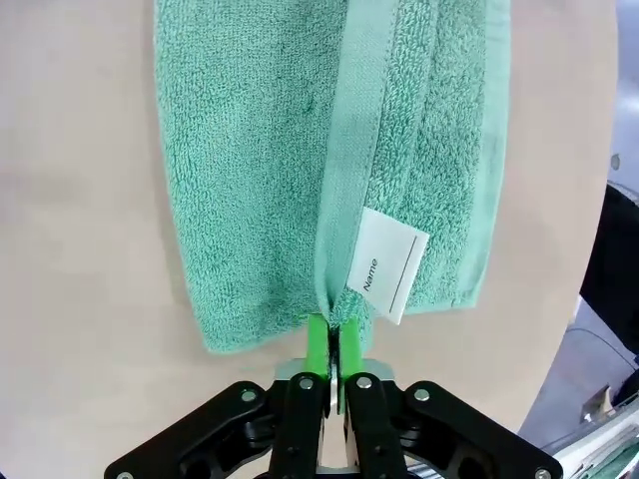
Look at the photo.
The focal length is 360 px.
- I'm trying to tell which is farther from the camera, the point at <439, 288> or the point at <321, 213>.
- the point at <439, 288>
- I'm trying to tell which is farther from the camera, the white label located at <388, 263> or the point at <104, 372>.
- the point at <104, 372>
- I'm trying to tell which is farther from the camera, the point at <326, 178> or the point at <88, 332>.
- the point at <88, 332>
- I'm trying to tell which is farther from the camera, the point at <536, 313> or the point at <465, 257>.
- the point at <536, 313>
